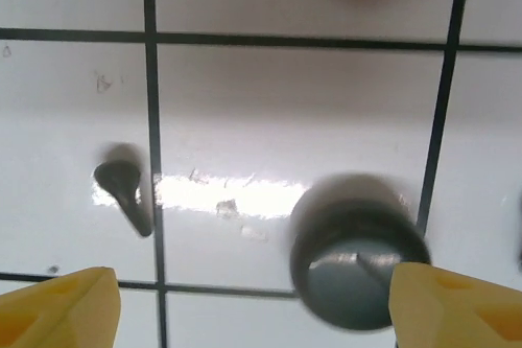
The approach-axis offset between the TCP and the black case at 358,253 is 3.9 centimeters.
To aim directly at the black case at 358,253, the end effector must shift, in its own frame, down.
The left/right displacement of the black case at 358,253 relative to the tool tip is 3.6 centimeters to the right.
